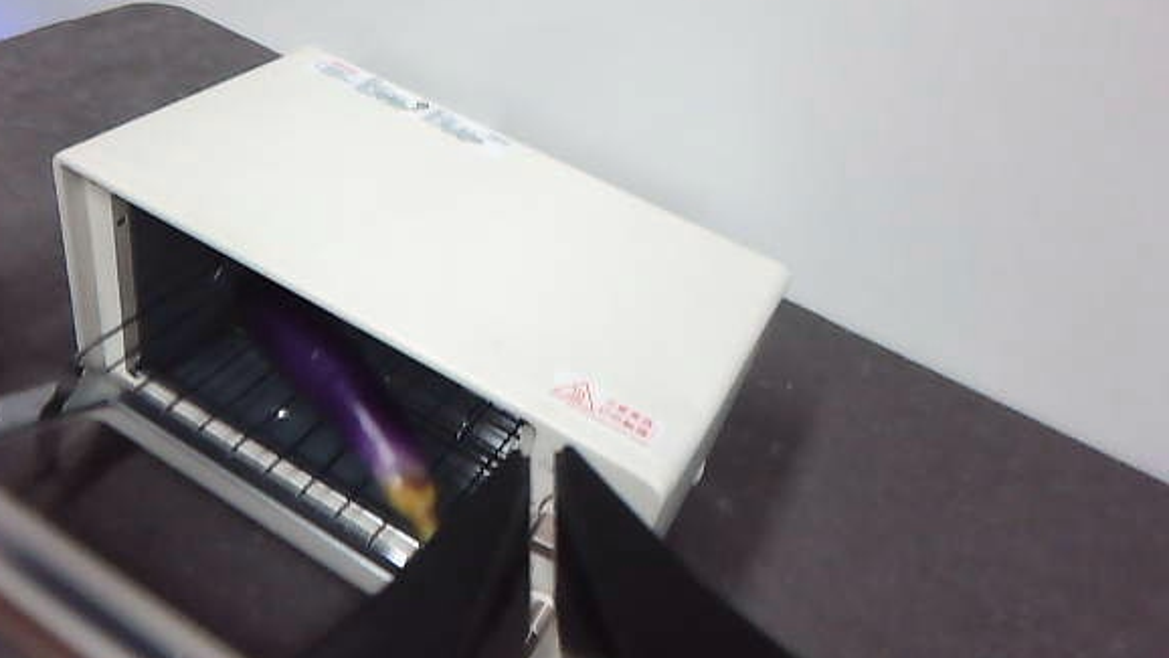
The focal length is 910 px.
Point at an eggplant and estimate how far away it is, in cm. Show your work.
Location: (300, 339)
Opposite edges: (324, 416), (373, 375)
Apparent size = sqrt((373 - 324)**2 + (416 - 375)**2) = 64 px
True size ~ 3.7 cm
Depth = focal length * true size / apparent size = 910 * 3.7 / 64 = 52.6 cm
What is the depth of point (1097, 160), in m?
0.692
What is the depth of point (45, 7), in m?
1.176
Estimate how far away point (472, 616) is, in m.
0.078
